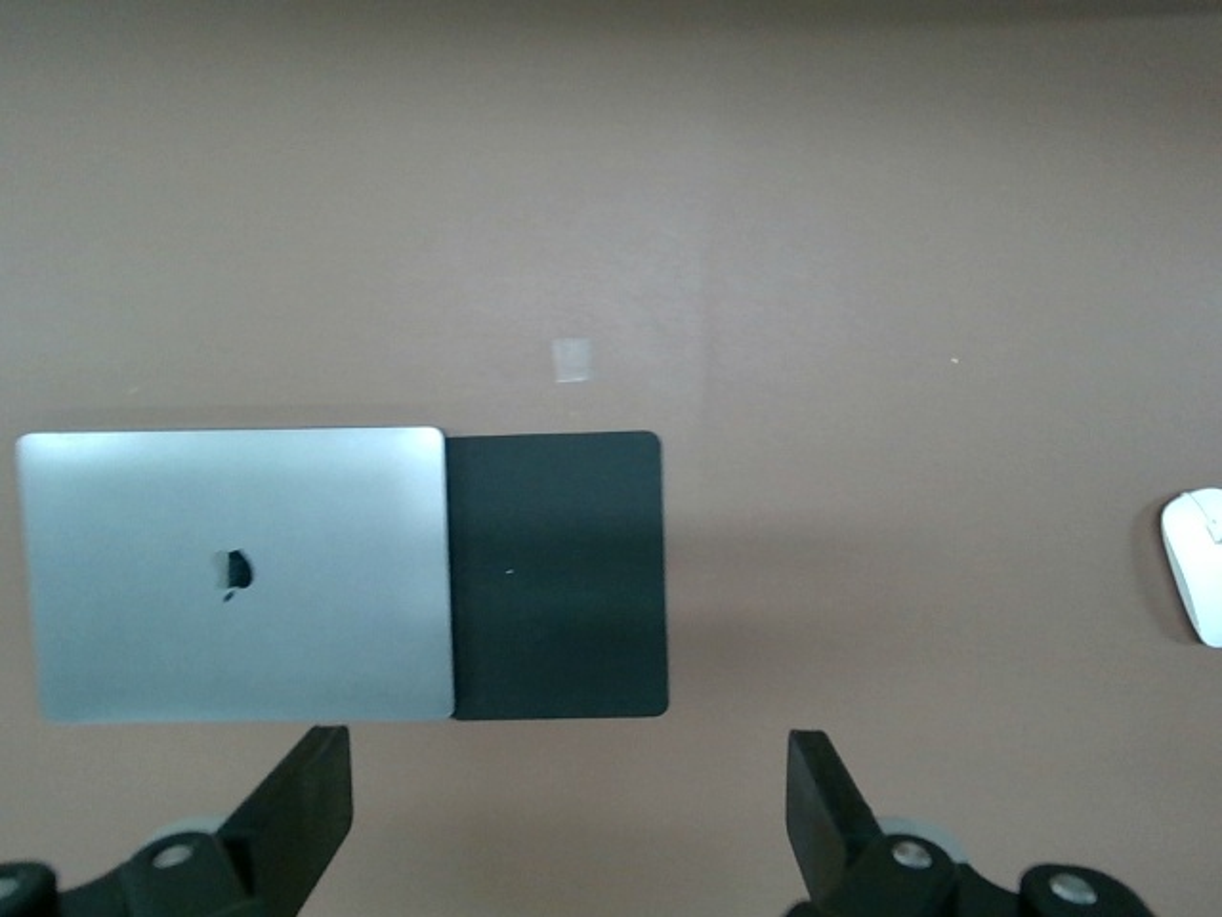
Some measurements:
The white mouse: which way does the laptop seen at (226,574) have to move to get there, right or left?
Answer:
right
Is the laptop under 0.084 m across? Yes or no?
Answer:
No
